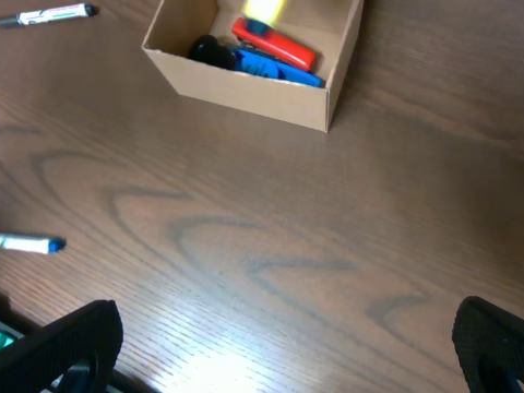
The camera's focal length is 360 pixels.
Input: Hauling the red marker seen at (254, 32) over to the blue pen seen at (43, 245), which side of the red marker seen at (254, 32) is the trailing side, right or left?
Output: right
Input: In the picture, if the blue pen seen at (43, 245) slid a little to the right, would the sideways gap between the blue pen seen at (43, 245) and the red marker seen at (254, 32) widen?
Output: no
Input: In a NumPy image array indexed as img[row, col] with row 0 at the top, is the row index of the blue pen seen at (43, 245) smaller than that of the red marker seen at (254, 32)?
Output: no
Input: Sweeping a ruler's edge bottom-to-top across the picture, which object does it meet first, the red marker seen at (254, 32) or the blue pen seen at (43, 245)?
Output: the blue pen
